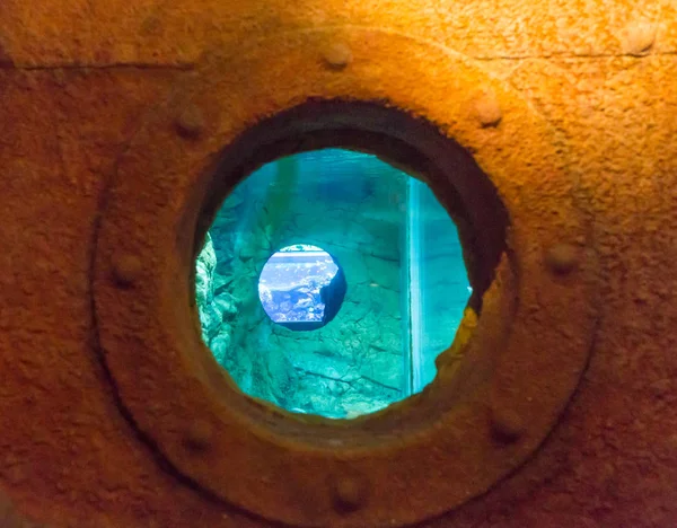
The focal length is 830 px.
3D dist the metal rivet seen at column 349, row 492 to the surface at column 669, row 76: 18.9 inches.
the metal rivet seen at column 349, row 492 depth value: 29.4 inches.
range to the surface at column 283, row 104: 29.9 inches.
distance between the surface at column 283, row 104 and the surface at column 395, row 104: 4.0 inches.
